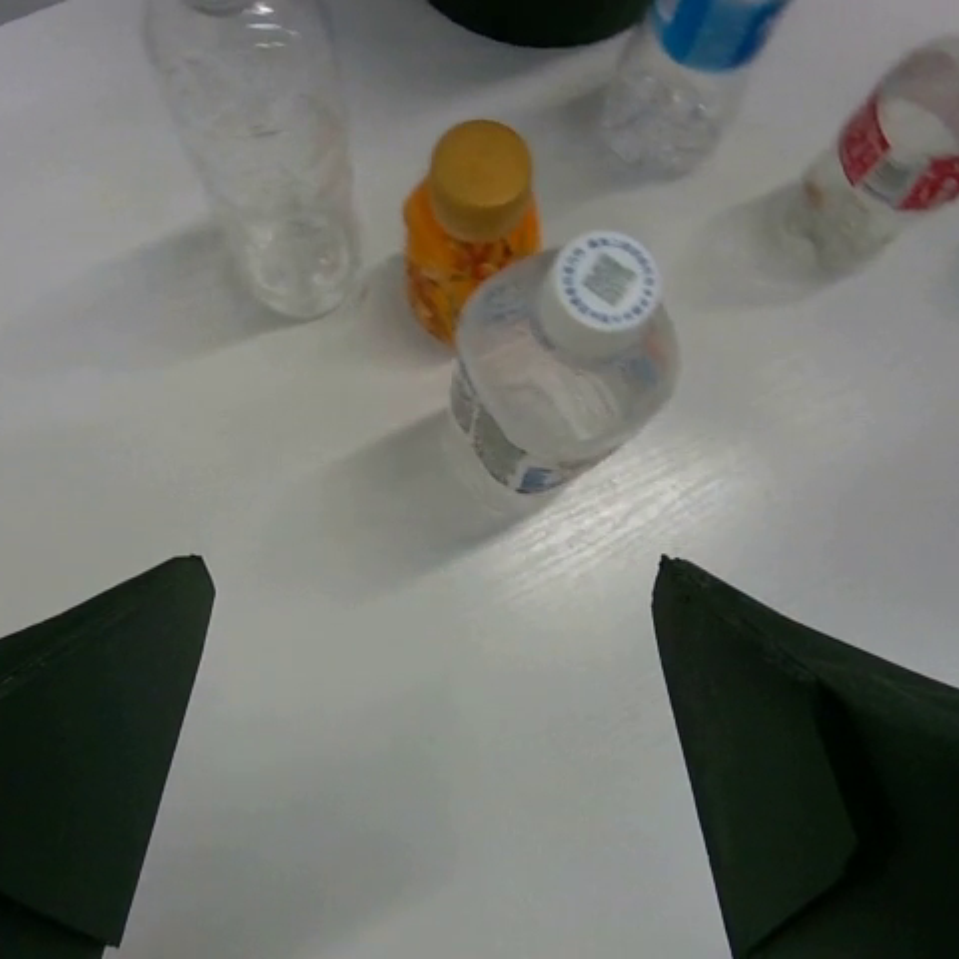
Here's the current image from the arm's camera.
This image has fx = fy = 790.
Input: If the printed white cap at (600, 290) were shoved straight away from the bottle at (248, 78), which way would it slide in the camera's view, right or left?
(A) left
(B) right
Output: (B)
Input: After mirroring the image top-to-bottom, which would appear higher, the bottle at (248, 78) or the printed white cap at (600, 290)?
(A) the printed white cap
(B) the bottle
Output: (A)
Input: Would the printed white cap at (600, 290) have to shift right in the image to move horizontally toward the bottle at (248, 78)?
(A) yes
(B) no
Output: (B)
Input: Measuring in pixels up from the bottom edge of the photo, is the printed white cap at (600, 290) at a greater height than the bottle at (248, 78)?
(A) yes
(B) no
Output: (B)
